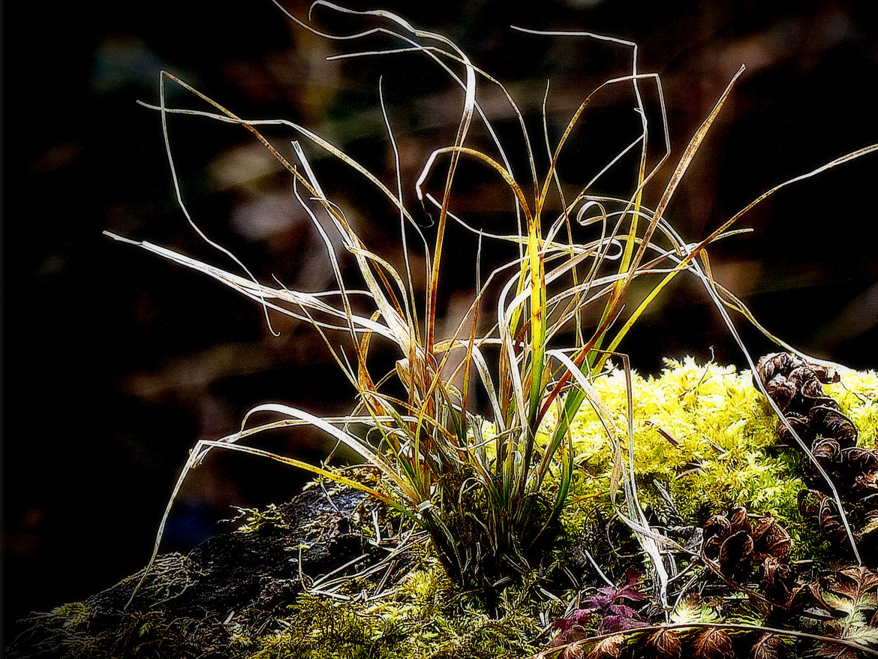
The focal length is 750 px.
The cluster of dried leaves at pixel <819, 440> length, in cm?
Approx. 9 cm.

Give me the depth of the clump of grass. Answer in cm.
Approx. 28 cm.

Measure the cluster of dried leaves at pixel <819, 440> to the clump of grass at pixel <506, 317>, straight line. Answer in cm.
Approx. 14 cm.

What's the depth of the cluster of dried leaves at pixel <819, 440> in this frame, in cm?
Approx. 31 cm.

